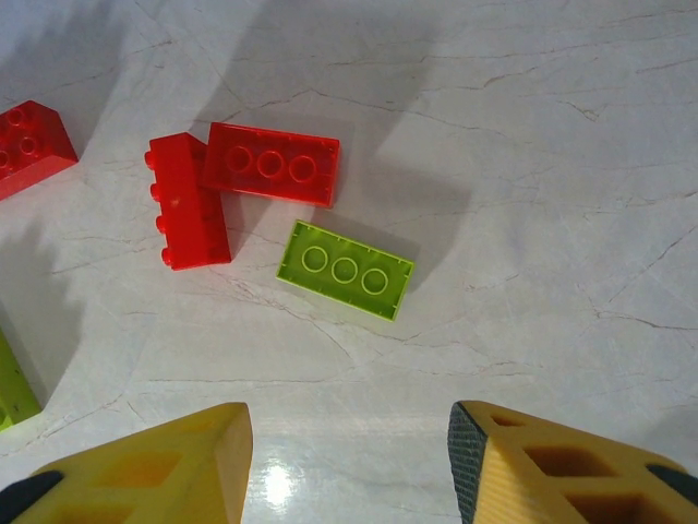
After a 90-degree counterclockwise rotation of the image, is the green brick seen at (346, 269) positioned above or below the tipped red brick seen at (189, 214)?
above
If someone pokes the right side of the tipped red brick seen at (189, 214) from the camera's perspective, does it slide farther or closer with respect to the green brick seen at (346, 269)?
farther
